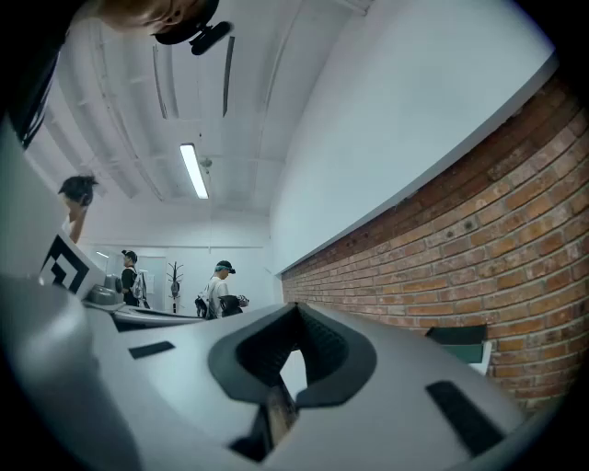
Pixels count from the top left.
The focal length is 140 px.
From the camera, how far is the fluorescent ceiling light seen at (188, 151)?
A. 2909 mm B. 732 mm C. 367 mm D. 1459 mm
D. 1459 mm
